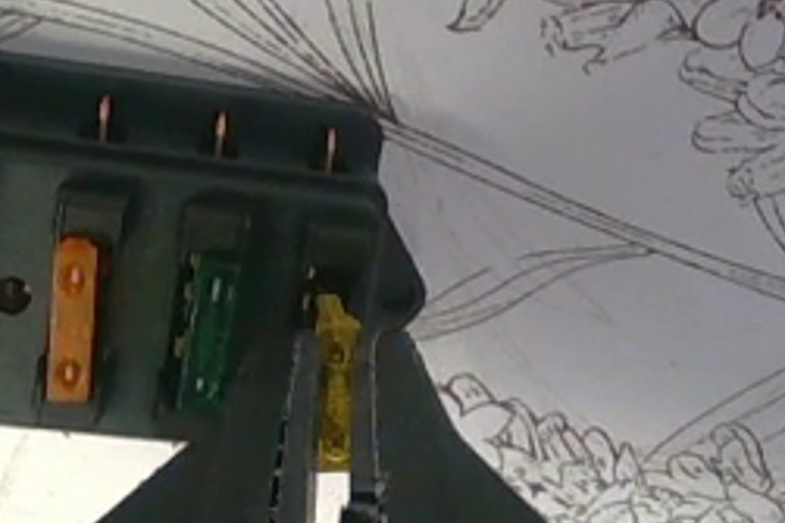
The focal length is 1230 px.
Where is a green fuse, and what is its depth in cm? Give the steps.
Location: (207, 311)
Edge pixels: (197, 407), (215, 255)
Size in pixels = √((215 - 197)² + (407 - 255)²) = 153 px
True size ≈ 1.9 cm
Depth = focal length · true size / size in pixels = 1230 · 1.9 / 153 = 15.3 cm
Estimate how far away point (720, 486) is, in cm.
20.6
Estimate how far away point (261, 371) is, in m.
0.125
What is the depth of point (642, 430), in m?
0.201
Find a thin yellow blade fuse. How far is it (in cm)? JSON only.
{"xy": [333, 327], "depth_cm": 14.0}
